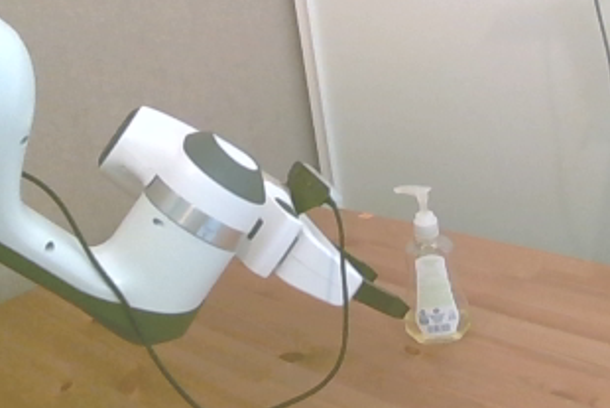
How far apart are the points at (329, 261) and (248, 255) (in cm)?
7.5
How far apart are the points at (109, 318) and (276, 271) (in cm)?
16.3
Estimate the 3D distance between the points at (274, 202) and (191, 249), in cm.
12.5
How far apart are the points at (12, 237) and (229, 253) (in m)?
0.175
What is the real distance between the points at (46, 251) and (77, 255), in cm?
2.9
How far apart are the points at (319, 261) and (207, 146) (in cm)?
15.7
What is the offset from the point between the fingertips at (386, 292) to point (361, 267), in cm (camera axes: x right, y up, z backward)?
-2.8, 2.3, -2.8
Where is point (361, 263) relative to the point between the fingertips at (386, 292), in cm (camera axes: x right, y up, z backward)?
-2.8, 2.7, -2.6
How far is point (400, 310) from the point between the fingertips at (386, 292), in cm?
4.9
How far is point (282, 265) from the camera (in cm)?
72.7
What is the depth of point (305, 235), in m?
0.728
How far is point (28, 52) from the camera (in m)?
0.533
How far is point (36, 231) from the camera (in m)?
0.573
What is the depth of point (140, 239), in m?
0.636
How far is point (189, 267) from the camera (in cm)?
63.8
